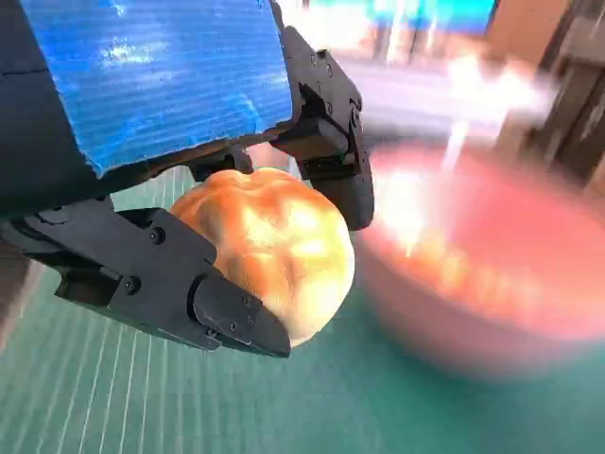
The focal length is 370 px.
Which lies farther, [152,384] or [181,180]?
[181,180]

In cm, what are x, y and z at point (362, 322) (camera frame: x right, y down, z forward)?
(4.5, 6.8, 27.3)

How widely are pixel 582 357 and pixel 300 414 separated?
22.6 cm

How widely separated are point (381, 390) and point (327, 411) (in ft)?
0.128

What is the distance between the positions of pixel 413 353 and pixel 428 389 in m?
0.027

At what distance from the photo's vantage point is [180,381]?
214 millimetres

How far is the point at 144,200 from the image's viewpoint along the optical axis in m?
0.353

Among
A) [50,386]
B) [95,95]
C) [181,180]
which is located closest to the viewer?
[95,95]

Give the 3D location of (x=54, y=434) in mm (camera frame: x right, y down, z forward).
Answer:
(-122, 101, 181)

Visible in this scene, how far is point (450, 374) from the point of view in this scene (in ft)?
0.814

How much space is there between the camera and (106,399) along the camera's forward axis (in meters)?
0.199

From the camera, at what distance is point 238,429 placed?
0.647ft

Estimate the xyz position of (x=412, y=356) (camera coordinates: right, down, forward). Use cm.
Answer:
(7.7, 8.8, 25.5)

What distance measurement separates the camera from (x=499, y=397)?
0.239 meters

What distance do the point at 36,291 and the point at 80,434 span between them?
0.112m

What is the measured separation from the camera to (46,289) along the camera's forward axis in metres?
0.251

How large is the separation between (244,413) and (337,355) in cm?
7.1

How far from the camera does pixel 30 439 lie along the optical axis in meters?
0.178

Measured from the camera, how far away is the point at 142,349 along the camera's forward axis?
22.6 cm

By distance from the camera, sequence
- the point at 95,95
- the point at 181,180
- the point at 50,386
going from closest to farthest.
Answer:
the point at 95,95, the point at 50,386, the point at 181,180

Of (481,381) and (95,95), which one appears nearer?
(95,95)

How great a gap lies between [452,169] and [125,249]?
0.318 metres

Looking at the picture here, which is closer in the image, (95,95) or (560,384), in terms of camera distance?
(95,95)
